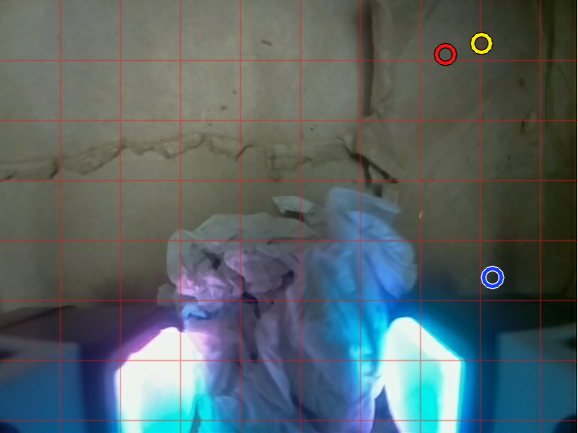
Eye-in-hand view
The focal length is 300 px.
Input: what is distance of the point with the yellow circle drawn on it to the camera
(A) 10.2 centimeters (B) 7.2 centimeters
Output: B
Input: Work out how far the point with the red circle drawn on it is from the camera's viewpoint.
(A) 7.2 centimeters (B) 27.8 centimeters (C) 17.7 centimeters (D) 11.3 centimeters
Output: A
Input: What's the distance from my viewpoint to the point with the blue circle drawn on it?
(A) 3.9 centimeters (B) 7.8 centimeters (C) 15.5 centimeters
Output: B
